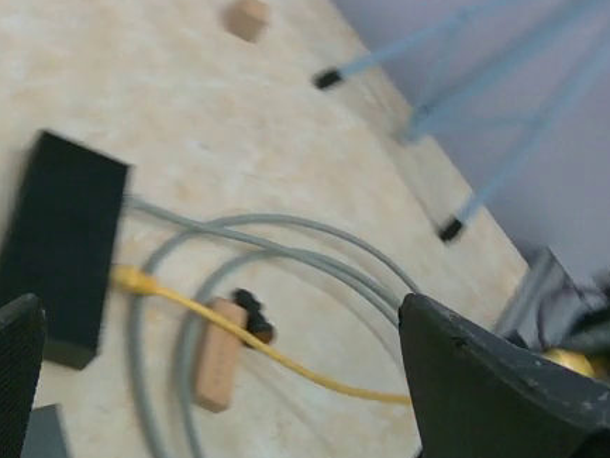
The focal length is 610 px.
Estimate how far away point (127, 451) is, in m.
0.349
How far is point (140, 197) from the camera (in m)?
0.445
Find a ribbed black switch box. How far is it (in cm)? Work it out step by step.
Pixel: (61, 234)
Edge pixels: (6, 233), (110, 264)
Span in the image = sqrt((110 - 6)^2 + (264 - 233)^2) = 109 px
Physical span: about 6.3 cm
Distance = focal length * physical span / span in the image = 610 * 6.3 / 109 = 35.3 cm
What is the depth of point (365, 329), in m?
0.520
